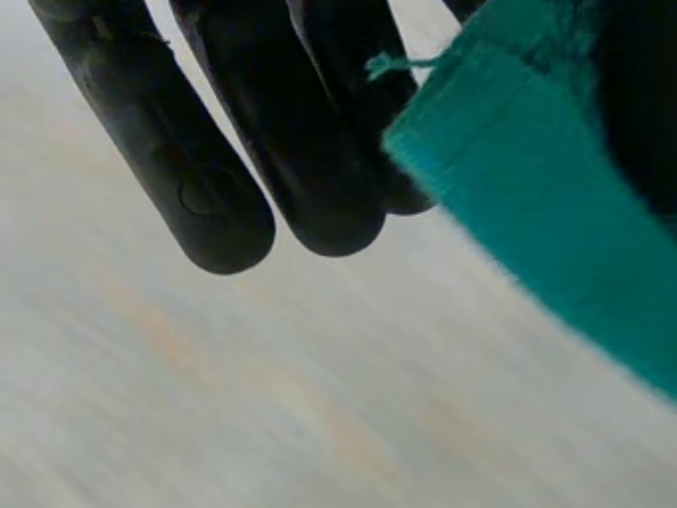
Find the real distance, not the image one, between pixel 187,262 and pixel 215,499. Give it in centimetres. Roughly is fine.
16

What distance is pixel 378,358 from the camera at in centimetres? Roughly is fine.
52

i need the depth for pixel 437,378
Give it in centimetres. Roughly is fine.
51

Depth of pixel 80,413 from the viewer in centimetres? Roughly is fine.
54

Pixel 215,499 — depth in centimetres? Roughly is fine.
52

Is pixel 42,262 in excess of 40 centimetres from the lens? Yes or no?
yes

